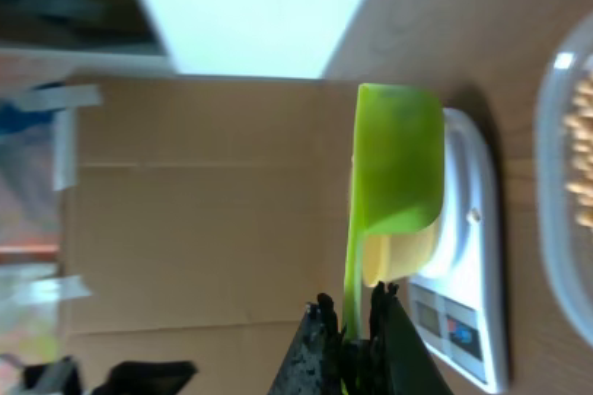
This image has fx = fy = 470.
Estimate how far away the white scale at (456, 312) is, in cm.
38.2
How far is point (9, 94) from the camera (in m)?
1.096
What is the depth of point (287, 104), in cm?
120.6
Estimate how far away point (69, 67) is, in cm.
112.5
